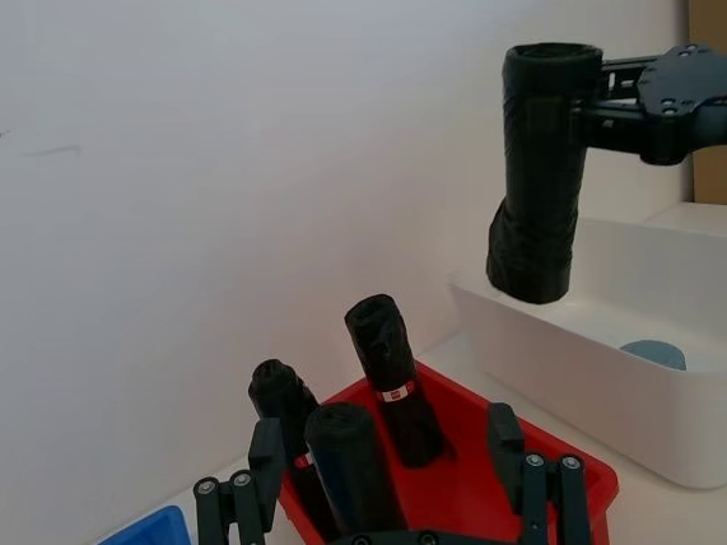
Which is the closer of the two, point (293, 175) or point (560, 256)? Point (560, 256)
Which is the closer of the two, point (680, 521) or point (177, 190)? Point (680, 521)
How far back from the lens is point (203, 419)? 51.5 centimetres
